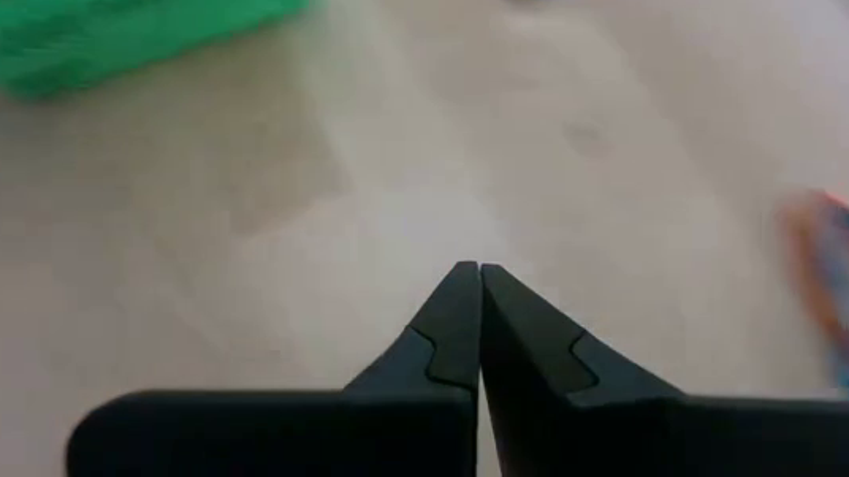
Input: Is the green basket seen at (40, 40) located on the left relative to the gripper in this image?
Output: yes
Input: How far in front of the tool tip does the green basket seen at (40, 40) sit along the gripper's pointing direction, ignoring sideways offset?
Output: ~8.7 cm
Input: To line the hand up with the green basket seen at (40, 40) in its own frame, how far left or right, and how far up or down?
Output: 14.8 cm left; 4.4 cm up
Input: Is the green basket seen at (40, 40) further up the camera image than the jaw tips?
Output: yes
